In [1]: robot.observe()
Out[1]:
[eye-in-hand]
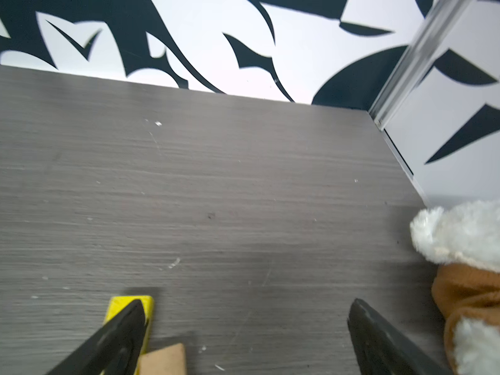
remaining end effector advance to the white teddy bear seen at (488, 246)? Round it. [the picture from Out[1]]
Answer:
0.08 meters
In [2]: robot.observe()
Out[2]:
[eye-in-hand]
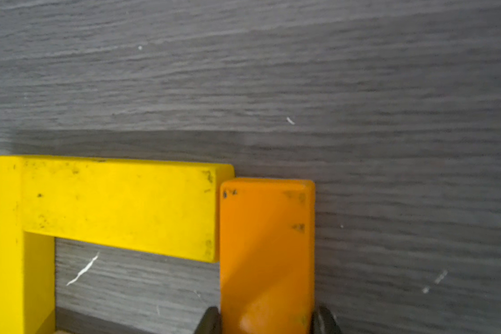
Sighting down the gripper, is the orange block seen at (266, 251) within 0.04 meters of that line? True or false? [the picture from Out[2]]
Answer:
true
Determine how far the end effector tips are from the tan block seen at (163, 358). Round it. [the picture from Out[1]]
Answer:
0.10 meters
